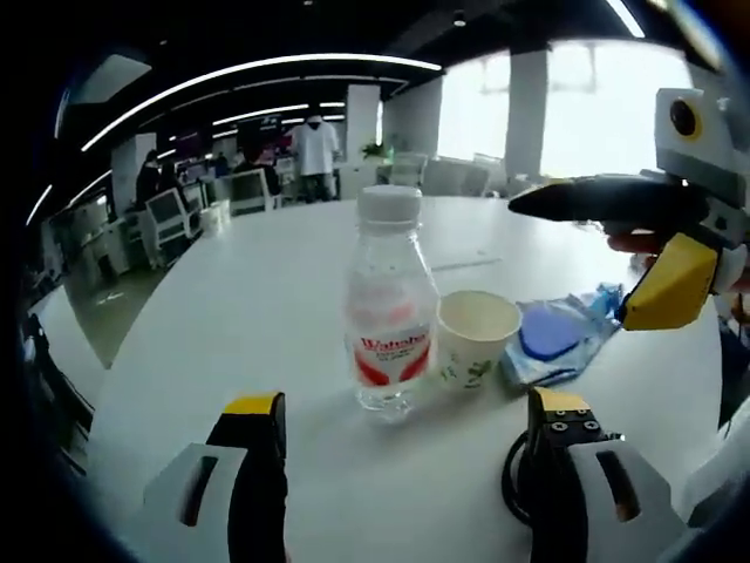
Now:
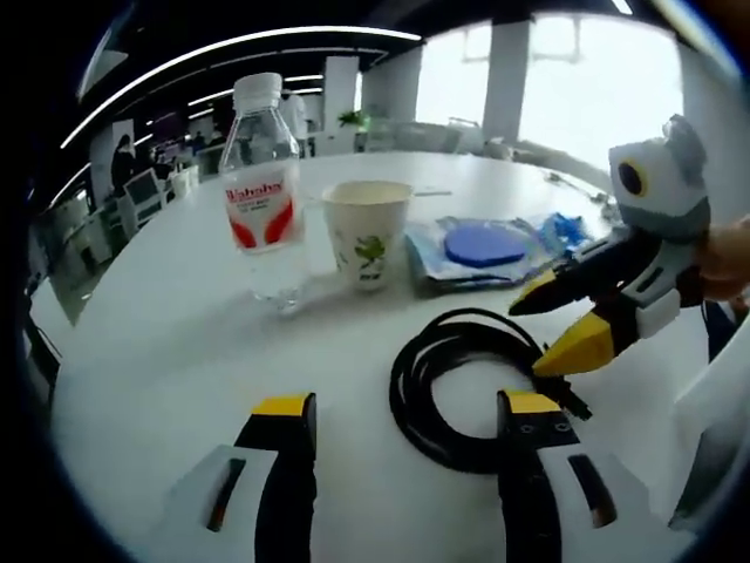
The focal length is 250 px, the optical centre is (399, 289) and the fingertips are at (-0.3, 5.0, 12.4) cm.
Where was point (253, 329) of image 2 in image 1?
[364, 436]
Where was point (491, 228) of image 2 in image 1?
[551, 310]
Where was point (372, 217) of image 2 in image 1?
[489, 347]
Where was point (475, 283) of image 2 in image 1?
[551, 379]
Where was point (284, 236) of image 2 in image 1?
[416, 374]
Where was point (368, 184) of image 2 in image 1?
[465, 296]
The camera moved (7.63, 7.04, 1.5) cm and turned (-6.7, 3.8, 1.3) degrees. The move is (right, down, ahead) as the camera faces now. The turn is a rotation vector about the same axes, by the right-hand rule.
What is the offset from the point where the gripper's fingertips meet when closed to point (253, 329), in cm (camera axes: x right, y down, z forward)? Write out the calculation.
Match in image 1: (364, 436)
Lens distortion: too large to triangulate
Depth by eye ≈ 16.9 cm
Right of the camera ≈ -11.4 cm
Down from the camera ≈ 3.1 cm
Offset = (right, down, depth) - fingertips = (-11.4, 3.1, 16.9) - (-0.3, 5.0, 12.4) = (-11.1, -1.9, 4.5) cm
If I closed now, would that point be between the fingertips? no
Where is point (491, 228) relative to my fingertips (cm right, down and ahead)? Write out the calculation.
Match in image 1: (551, 310)
Lens distortion: too large to triangulate
Depth by eye ≈ 31.0 cm
Right of the camera ≈ 12.3 cm
Down from the camera ≈ -8.2 cm
Offset = (right, down, depth) - fingertips = (12.3, -8.2, 31.0) - (-0.3, 5.0, 12.4) = (12.6, -13.2, 18.6) cm
If I closed now, would that point be between the fingertips? no
